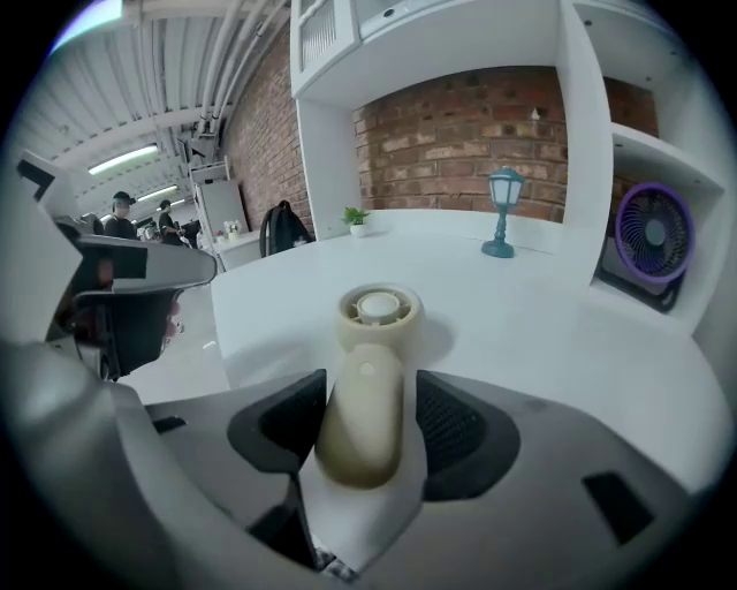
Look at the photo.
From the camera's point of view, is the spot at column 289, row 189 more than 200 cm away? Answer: No
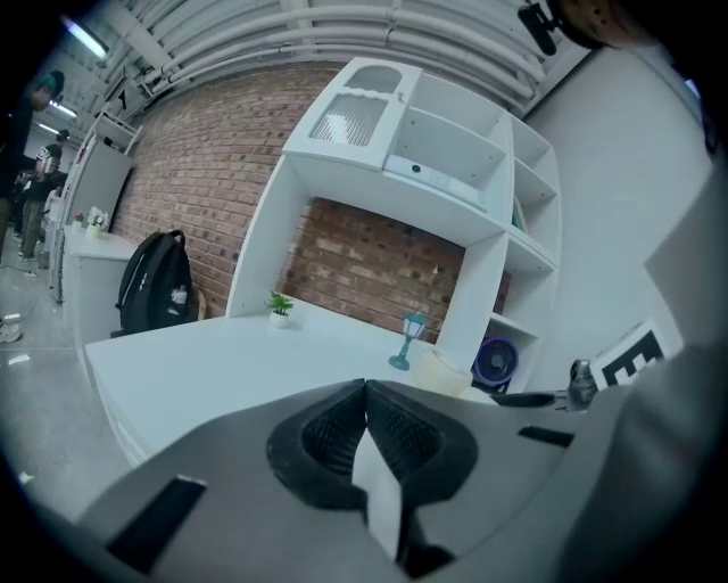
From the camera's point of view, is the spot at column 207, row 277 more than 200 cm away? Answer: No
